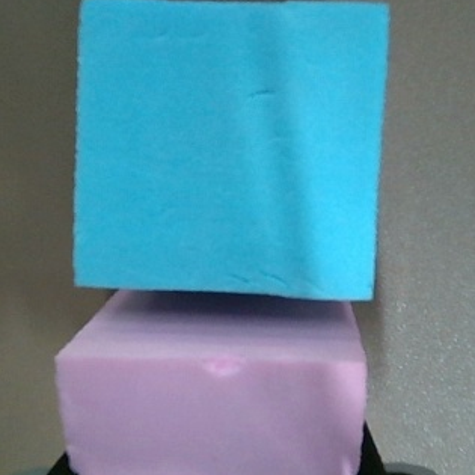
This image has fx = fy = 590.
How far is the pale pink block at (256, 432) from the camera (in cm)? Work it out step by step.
Actual size ≈ 5.7 cm
Edge pixels: (65, 432), (361, 432)
Size in pixels = 361 - 65 = 296 px
Distance = focal length * actual size / size in pixels = 590 * 5.7 / 296 = 11.4 cm
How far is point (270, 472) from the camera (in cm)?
11.4
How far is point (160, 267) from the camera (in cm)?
11.2
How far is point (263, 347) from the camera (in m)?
0.113
